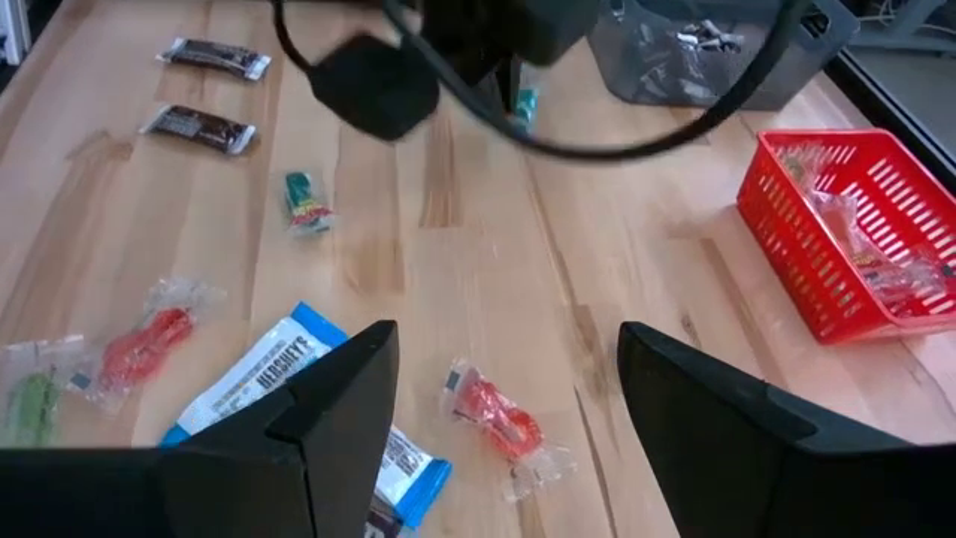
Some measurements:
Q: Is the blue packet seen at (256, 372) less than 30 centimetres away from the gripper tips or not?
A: yes
